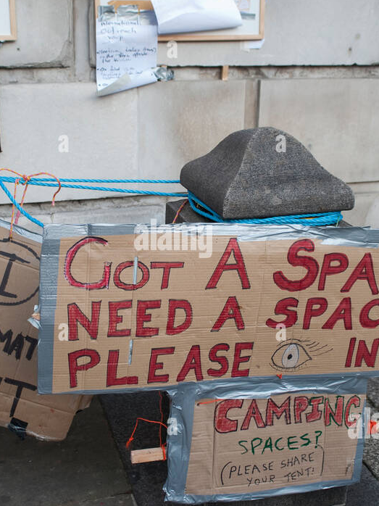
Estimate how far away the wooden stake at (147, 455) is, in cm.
252.1
